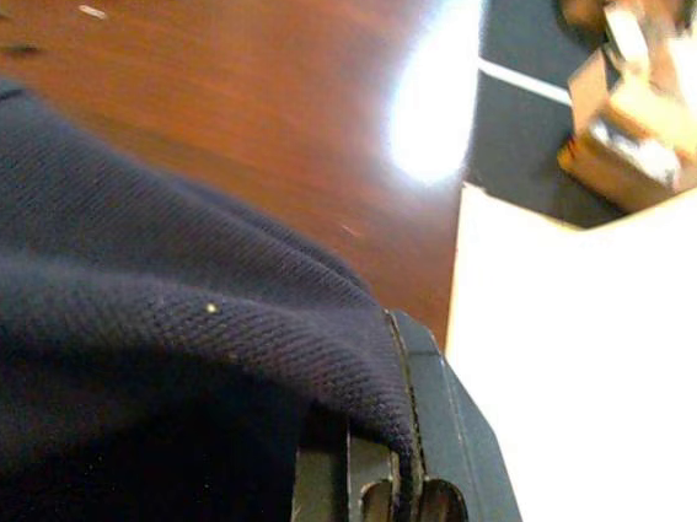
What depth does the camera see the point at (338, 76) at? Roughly 270 mm from the viewpoint.
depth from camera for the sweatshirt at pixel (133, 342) It's about 61 mm away.
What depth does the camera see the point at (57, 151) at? Its depth is about 80 mm.
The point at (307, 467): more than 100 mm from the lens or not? No.
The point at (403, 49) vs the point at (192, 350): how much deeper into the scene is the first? Depth difference is 242 mm.
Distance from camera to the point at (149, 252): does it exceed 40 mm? Yes.
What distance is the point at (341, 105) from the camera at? The depth is 258 mm.
